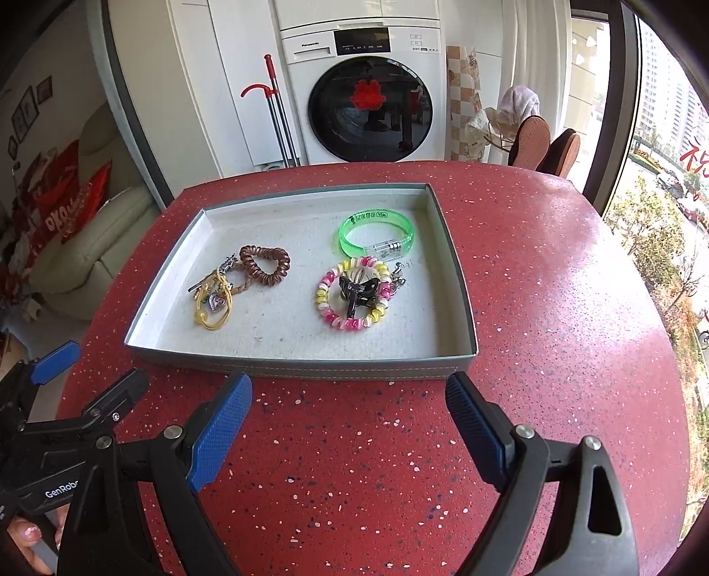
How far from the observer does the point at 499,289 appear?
224 mm

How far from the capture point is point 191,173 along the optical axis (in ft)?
2.733

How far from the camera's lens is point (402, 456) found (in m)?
0.154

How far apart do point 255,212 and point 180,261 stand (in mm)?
112

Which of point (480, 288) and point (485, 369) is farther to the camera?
point (480, 288)

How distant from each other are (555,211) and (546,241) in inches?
3.48

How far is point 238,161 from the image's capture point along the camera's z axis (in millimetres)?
996

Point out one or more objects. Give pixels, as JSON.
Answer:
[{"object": "pink coil bracelet", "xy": [352, 295]}]

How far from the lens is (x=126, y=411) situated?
0.343 feet

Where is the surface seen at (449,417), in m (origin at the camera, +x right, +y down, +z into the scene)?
(0.069, 0.078, 0.165)

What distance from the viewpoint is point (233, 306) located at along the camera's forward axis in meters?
0.243

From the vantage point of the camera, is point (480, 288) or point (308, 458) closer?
point (308, 458)

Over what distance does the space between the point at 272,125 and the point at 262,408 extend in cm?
118.1

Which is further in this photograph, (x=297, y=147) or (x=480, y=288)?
(x=297, y=147)

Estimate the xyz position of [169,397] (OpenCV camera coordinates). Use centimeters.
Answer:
(-15.7, 8.4, 19.4)

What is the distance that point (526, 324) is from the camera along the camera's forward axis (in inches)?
7.79

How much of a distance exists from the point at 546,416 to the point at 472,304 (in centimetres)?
11.5

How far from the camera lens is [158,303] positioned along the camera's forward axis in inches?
9.48
